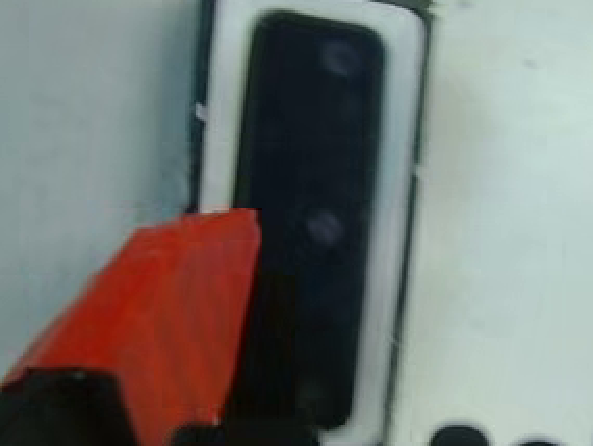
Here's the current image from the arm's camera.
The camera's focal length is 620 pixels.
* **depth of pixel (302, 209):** 14.1 cm
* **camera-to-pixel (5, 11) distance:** 15.9 cm
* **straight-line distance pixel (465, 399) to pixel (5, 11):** 14.2 cm
